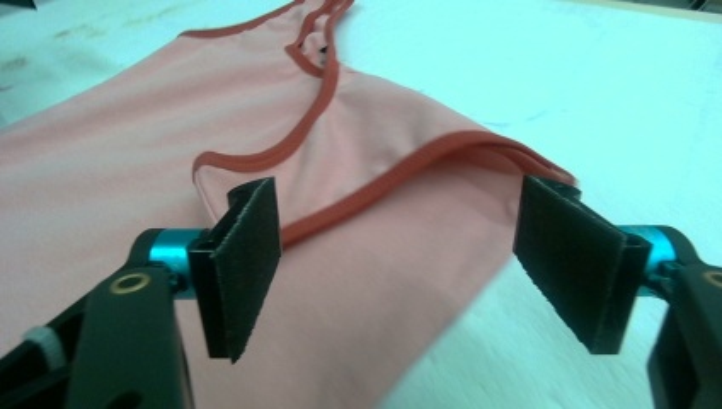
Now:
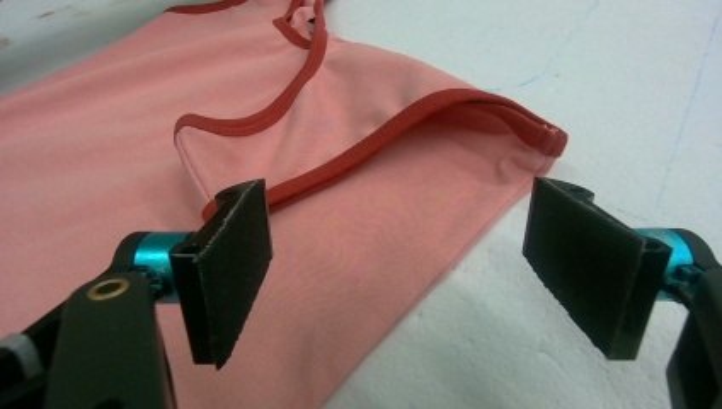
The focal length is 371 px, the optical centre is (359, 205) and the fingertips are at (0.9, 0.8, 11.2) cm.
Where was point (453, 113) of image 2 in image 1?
[465, 153]
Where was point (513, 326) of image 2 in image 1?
[523, 372]
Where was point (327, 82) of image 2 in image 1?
[339, 116]
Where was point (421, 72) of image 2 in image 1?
[433, 111]
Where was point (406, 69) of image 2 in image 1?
[418, 106]
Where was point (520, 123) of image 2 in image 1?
[529, 166]
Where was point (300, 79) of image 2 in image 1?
[313, 112]
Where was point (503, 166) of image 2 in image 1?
[512, 205]
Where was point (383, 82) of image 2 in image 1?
[396, 119]
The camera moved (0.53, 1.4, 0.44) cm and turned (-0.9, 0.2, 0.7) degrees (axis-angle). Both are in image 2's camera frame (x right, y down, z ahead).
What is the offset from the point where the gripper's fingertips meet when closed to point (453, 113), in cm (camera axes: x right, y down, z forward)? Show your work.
In image 1: (465, 153)
Lens distortion: small
With the camera's turn undone = (465, 153) rotated by (0.9, -0.2, -0.7) degrees = (463, 146)
Disparity in y = 146 - 113 = 33 px
Pixels from centre = 146 - 205 = -59 px
Depth = (focal length * move down - pixels from centre * move ahead) / disparity = (371 * 1.4 - (-59) * 0.44) / 33 = (519.4 - (-25.96)) / 33 = 545.36 / 33 = 16.5 cm
Right of the camera = (x - centre x) * depth / focal length = (453 - 359) * 16.5 / 371 = 4.2 cm
Down from the camera = (y - centre y) * depth / focal length = (113 - 205) * 16.5 / 371 = -4.1 cm
From the fingertips = (right, down, depth) - fingertips = (4.2, -4.1, 16.5) - (0.9, 0.8, 11.2) = (3.3, -4.9, 5.3) cm
Between the fingers? no
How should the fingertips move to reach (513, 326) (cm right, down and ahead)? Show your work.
In image 1: (523, 372)
Lens distortion: small
With the camera's turn undone = (523, 372) rotated by (0.9, -0.2, -0.7) degrees = (522, 363)
Disparity in y = 363 - 326 = 37 px
Pixels from centre = 363 - 205 = 158 px
Depth = (focal length * move down - pixels from centre * move ahead) / disparity = (371 * 1.4 - 158 * 0.44) / 37 = (519.4 - 69.52) / 37 = 449.88 / 37 = 12.2 cm
Right of the camera = (x - centre x) * depth / focal length = (513 - 359) * 12.2 / 371 = 5.1 cm
Down from the camera = (y - centre y) * depth / focal length = (326 - 205) * 12.2 / 371 = 4.0 cm
From the fingertips = (right, down, depth) - fingertips = (5.1, 4.0, 12.2) - (0.9, 0.8, 11.2) = (4.2, 3.2, 1.0) cm
Between the fingers? no
